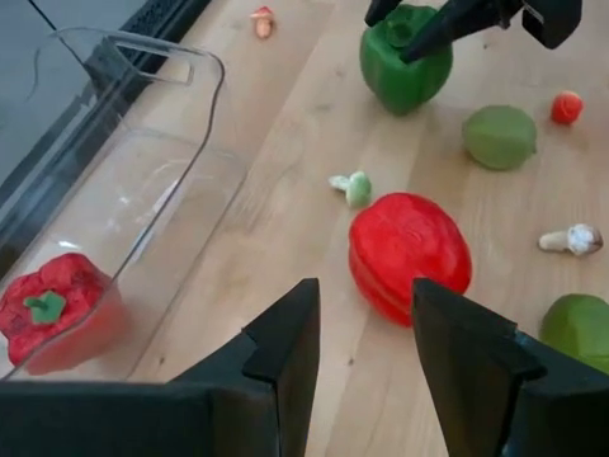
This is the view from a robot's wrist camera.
If you tore the picture into two strips with a vertical tear separating the small red pepper at (52, 296) from the green pepper at (405, 84), which strip would the green pepper at (405, 84) be on, the left or right strip? right
To move the green pepper at (405, 84) closer to the middle of the picture, which way would it have to go, right or left? left
